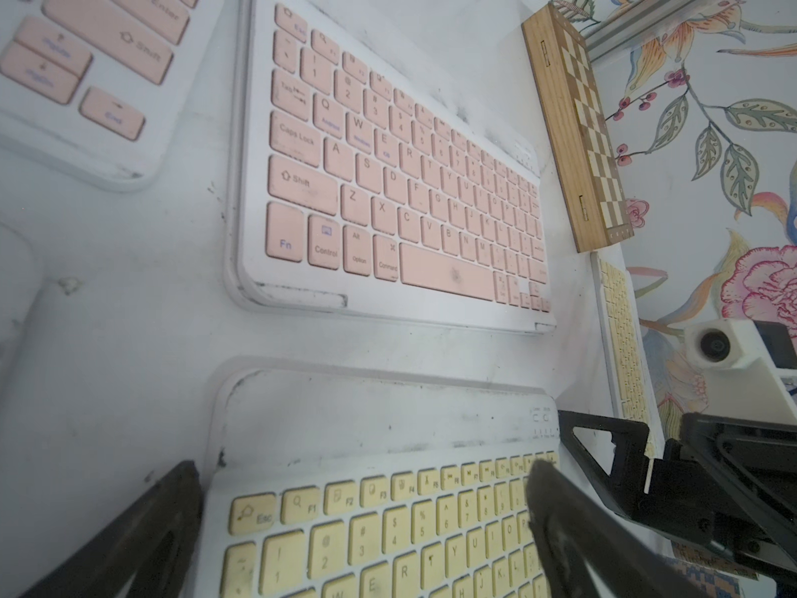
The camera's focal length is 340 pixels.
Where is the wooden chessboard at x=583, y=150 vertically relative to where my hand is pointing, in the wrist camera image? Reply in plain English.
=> Nudge it 2.2 in up.
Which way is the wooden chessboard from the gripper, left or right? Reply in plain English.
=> I'm going with right.
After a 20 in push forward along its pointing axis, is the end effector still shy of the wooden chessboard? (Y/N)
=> N
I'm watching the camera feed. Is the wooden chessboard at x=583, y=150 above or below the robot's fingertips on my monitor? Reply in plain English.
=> The wooden chessboard at x=583, y=150 appears above the robot's fingertips in the photo.
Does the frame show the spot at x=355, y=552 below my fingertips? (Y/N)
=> Y.
